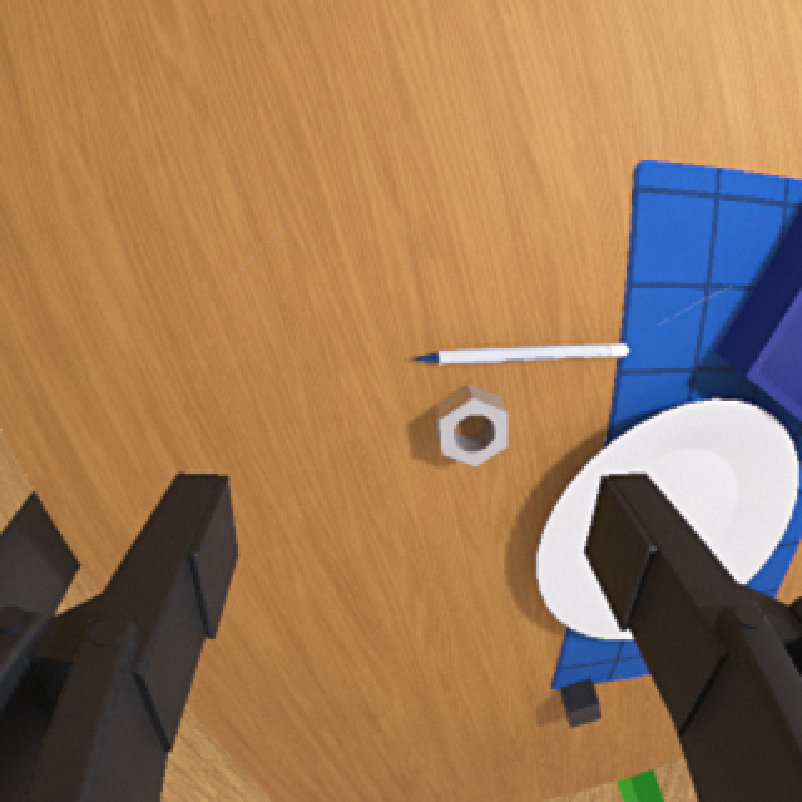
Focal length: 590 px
gripper aim correction toward the block: Right: 6.9 inches, down: 14.0 inches
the pen forward separation from the jaw tips along the gripper's axis: 8.4 inches
required lateral move for the nut: Right
the plate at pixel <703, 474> along-axis offset from the jaw tips: 8.7 inches
approach-axis distance from fingertips to the nut: 8.4 inches
the spot at pixel <419, 452> distance from fingertips: 9.8 inches
